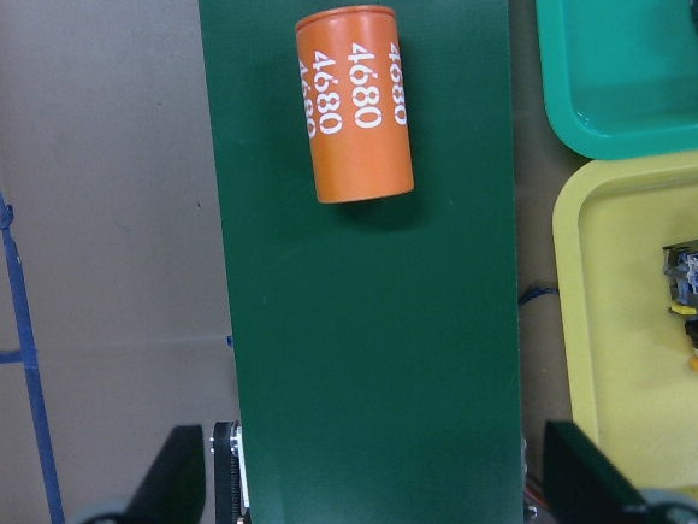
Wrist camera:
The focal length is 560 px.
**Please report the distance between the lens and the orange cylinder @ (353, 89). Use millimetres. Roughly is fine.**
About 232 mm

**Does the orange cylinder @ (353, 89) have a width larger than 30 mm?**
Yep

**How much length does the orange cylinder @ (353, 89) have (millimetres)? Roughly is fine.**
About 79 mm

